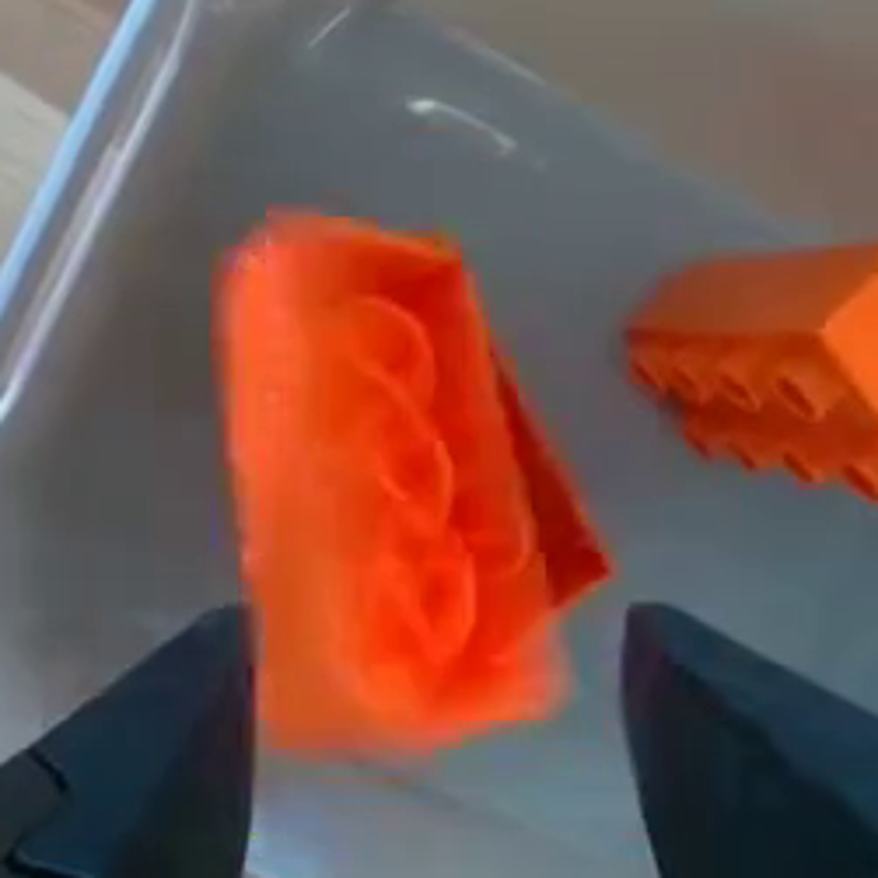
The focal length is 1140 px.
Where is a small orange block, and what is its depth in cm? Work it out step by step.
Pixel: (823, 362)
Endpoints: (822, 251), (847, 484)
Size in pixels = sqrt((847 - 822)^2 + (484 - 251)^2) = 234 px
True size: about 3.3 cm
Depth = focal length * true size / size in pixels = 1140 * 3.3 / 234 = 16.1 cm
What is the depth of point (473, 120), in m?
0.200
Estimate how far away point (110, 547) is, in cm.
19.8
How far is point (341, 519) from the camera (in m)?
0.124
